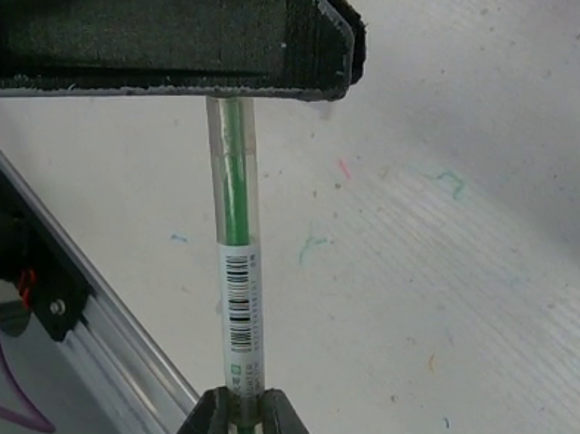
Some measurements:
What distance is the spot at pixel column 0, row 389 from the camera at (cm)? 56.4 cm
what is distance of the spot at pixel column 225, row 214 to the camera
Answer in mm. 135 mm
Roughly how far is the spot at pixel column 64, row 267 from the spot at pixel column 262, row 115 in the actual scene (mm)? 232 mm
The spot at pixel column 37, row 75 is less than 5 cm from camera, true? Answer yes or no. No
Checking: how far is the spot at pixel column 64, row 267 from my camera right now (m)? 0.475 m
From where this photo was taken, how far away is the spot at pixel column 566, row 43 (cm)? 26.6 cm
